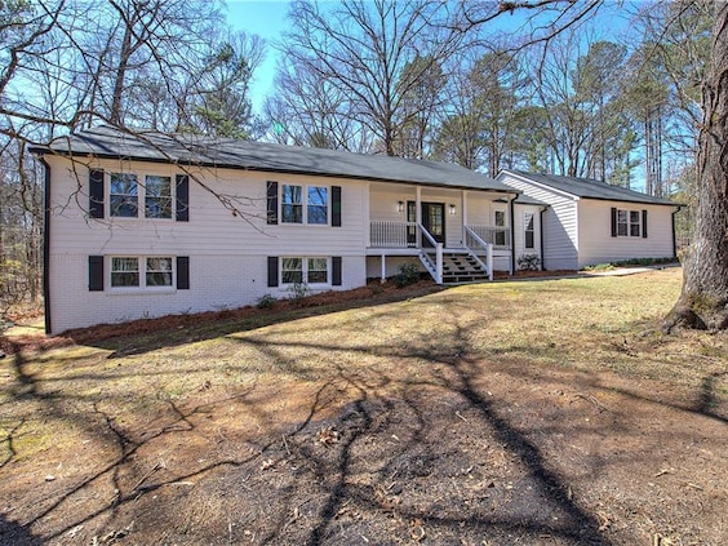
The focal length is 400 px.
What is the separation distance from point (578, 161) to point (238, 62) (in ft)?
80.7

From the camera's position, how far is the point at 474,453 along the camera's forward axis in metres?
3.03

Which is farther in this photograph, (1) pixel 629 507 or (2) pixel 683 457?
(2) pixel 683 457

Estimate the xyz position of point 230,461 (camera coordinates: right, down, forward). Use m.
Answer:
(-1.07, 1.51, 3.28)

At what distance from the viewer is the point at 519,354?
514cm

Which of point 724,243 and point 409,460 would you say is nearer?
point 409,460

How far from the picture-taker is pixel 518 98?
749 centimetres

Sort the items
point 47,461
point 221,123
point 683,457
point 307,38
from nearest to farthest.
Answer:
point 683,457
point 47,461
point 221,123
point 307,38

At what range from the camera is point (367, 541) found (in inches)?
88.1

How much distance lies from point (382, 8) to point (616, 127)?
1539 centimetres

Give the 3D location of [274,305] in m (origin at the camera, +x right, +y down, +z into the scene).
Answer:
(-2.46, 0.89, 11.23)

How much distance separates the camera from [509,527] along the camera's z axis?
224cm

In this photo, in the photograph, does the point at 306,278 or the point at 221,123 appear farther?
the point at 306,278

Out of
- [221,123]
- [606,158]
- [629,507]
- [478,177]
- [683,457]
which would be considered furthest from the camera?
[606,158]

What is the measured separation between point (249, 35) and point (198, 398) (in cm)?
1588

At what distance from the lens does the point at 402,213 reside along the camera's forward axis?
15207 mm

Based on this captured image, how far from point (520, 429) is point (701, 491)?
119 centimetres

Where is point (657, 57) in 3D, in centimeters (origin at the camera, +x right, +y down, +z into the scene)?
(494, -362, 660)

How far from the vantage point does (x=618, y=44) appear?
660 centimetres

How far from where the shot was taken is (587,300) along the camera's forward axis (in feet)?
26.5

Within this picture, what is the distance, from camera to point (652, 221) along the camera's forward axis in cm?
1895

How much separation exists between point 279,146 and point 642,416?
45.3 feet

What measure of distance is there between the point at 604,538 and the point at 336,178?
11737mm
